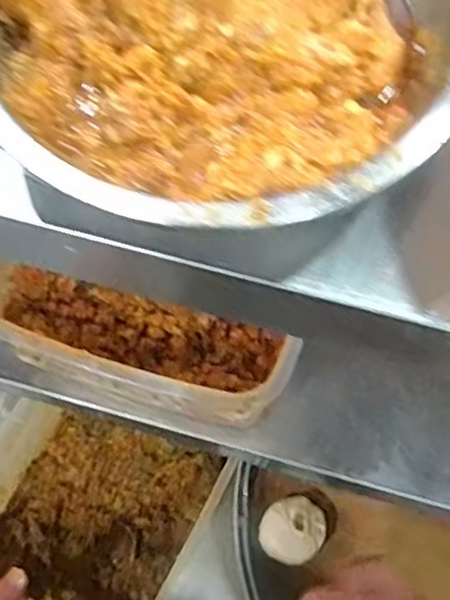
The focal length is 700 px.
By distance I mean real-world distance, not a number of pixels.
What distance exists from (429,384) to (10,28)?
1.160 feet

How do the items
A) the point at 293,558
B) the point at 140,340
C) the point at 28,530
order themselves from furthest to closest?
the point at 28,530 > the point at 293,558 > the point at 140,340

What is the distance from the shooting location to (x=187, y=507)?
698 millimetres

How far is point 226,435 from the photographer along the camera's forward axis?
480 mm

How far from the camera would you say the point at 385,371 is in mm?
485

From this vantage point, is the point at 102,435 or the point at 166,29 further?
the point at 102,435

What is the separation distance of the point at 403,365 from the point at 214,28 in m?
0.31

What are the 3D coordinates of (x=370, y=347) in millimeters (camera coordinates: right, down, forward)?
(102, 33, 490)

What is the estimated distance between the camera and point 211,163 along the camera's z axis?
0.792 ft

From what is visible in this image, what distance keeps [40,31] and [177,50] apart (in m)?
0.05

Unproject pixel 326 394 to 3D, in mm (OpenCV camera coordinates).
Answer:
(71, 66, 490)

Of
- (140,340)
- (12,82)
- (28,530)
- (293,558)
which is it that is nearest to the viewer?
(12,82)

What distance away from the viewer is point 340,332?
0.49 meters

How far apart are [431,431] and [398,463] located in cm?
3.1

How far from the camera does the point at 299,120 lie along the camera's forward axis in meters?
0.23

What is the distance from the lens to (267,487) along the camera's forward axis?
69.5 centimetres

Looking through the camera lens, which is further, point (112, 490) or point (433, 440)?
point (112, 490)

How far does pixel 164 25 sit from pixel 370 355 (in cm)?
31.2

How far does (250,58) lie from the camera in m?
0.24

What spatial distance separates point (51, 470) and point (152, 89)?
56.7 centimetres

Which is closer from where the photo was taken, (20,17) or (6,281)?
(20,17)

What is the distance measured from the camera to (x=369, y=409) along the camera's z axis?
484 mm

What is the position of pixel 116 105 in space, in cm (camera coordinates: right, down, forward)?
(-3.7, -6.7, 24.1)
